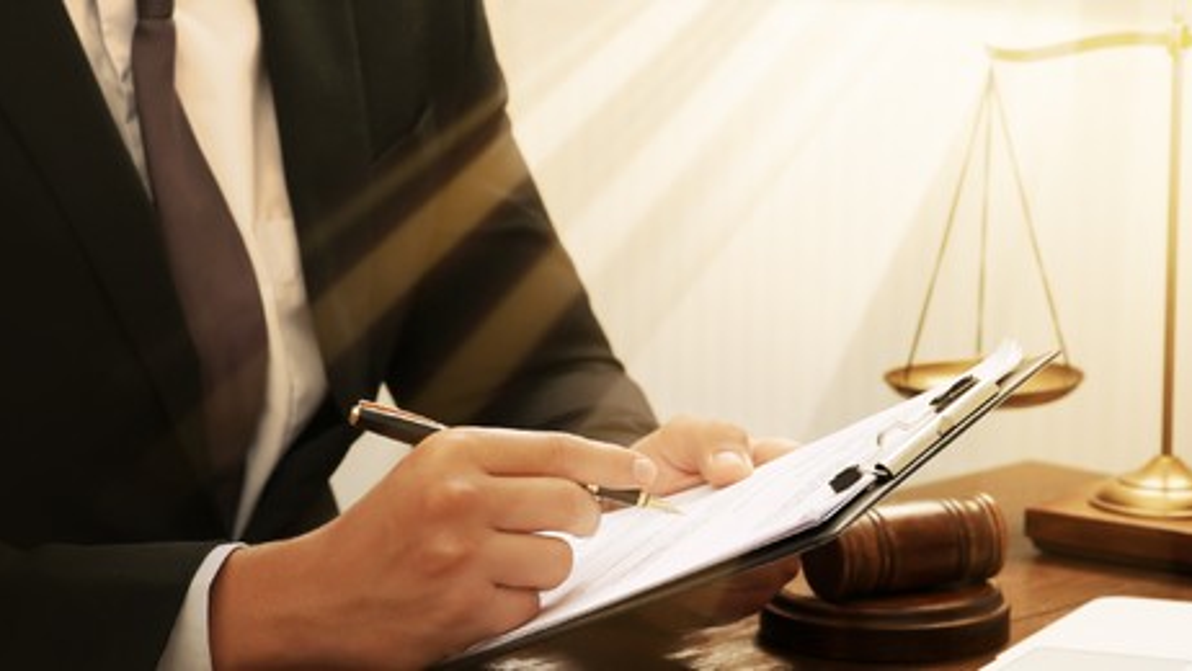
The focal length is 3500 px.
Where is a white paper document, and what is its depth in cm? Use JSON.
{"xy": [741, 509], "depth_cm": 134.5}
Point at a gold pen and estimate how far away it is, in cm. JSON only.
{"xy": [427, 427], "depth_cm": 148.1}
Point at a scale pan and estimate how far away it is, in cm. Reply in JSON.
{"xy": [955, 367], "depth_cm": 207.8}
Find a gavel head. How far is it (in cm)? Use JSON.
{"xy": [912, 550], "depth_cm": 154.5}
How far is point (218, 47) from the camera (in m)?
1.72
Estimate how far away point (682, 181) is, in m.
2.67
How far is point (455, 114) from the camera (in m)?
1.86
